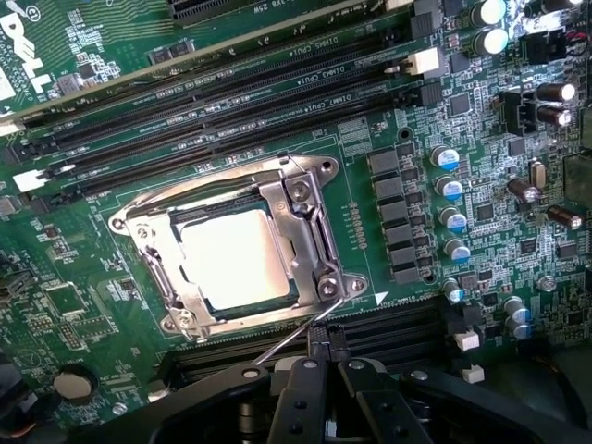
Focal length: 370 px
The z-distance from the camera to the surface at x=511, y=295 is 6.5 inches.
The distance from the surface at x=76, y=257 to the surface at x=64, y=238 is 0.4 inches.
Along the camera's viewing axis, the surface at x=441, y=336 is 6.6 inches out.
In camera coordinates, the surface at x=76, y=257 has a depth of 6.6 inches.
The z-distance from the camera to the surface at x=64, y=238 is 6.5 inches.
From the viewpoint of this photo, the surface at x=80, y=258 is 6.6 inches away.
